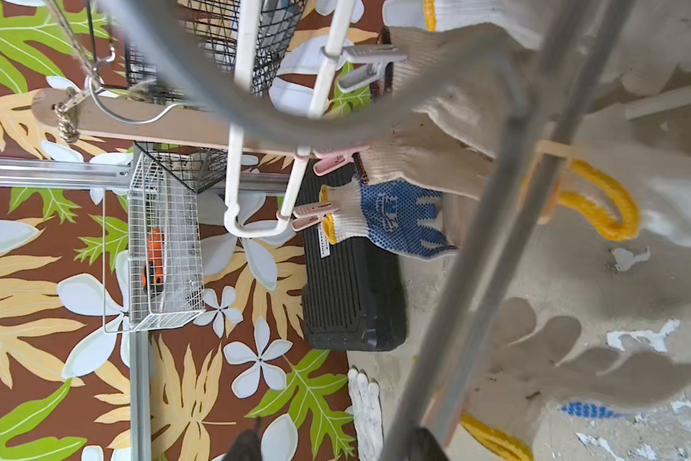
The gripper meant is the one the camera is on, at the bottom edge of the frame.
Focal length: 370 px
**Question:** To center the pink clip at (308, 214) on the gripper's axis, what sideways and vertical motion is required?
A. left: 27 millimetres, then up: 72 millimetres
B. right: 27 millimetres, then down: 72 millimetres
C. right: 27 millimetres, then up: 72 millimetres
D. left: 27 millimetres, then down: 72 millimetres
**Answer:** D. left: 27 millimetres, then down: 72 millimetres

